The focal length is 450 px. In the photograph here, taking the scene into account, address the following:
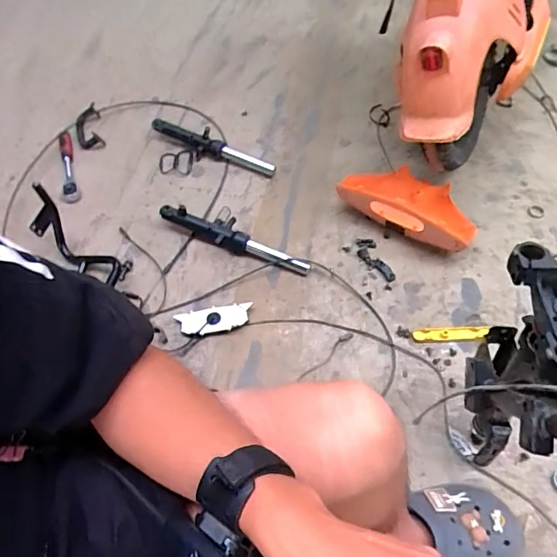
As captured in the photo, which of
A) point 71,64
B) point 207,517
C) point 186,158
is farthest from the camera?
point 71,64

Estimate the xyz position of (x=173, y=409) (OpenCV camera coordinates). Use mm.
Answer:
(-77, 97, 336)

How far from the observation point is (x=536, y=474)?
2.380 feet

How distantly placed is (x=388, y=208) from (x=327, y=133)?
0.273 metres

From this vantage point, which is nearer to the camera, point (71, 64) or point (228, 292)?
point (228, 292)

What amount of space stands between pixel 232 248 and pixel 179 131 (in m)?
0.330

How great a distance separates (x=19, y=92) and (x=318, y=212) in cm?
85.3

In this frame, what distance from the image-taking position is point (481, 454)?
28.54 inches

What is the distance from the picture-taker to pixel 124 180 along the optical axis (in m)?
1.073

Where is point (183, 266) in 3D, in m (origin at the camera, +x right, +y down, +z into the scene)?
(-0.197, -0.025, 0.949)

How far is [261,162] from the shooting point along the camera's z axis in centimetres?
104.2

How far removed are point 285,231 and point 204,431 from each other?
0.703m

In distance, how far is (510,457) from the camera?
74.2 centimetres

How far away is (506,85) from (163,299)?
795 millimetres

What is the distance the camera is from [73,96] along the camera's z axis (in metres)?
1.178

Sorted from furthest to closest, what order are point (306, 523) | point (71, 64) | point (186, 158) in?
point (71, 64)
point (186, 158)
point (306, 523)

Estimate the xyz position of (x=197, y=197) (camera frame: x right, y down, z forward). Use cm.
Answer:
(-18.3, -18.5, 103.5)

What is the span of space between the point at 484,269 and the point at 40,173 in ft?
3.348

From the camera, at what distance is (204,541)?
0.996 ft

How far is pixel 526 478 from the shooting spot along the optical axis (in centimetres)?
72.4

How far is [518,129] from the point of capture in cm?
112.7

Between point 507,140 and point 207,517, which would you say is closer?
point 207,517

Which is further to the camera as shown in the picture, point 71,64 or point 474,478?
point 71,64
